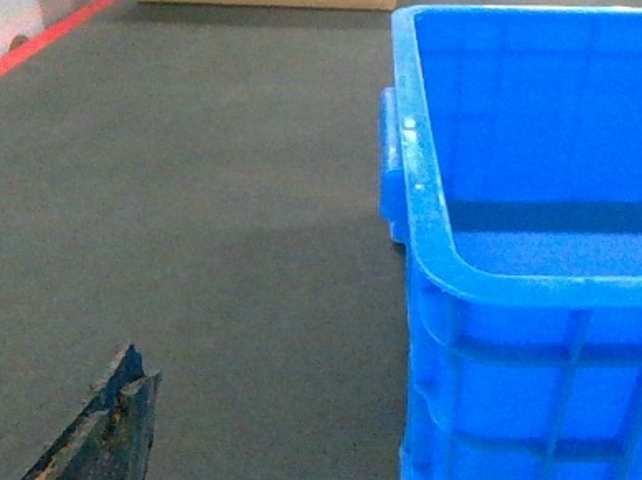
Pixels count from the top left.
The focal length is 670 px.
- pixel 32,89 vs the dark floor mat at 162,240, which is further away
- Pixel 32,89 is more distant.
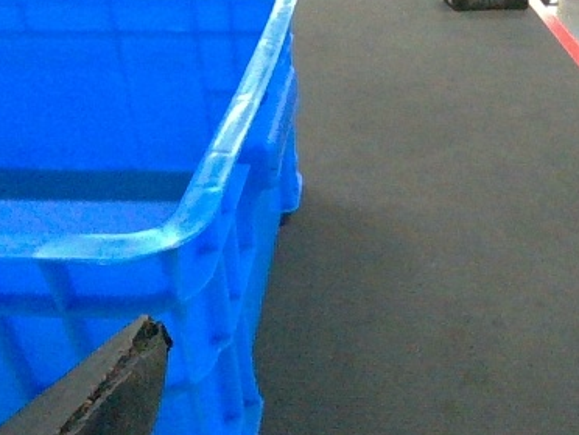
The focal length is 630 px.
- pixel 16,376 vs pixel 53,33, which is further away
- Pixel 53,33 is more distant.
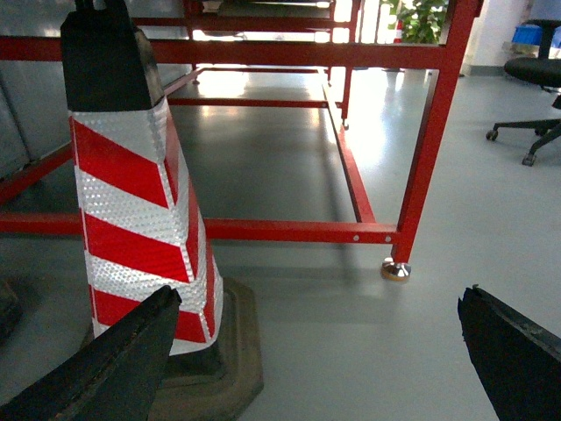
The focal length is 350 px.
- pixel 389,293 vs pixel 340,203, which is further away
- Pixel 340,203 is more distant.
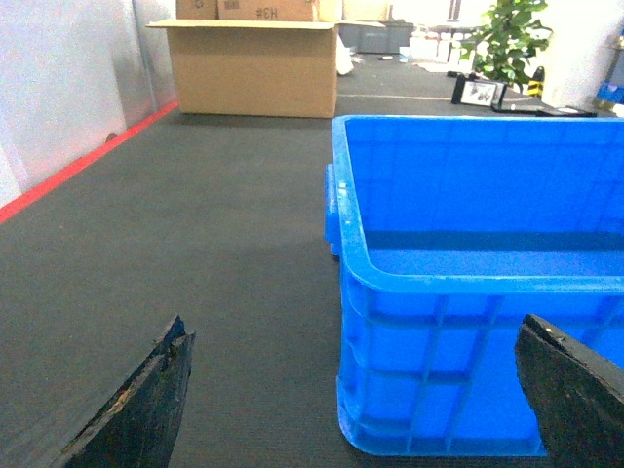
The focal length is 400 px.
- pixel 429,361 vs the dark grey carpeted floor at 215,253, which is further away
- The dark grey carpeted floor at 215,253 is more distant.
